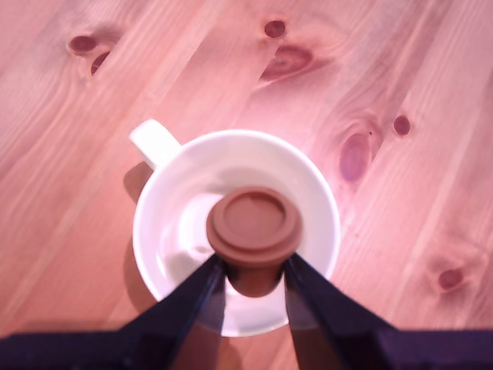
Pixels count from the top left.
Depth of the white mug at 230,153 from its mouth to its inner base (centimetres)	7.3 centimetres
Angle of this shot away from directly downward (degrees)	12°
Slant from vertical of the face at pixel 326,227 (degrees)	38°
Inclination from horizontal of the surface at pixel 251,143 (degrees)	64°
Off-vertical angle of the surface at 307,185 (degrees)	32°
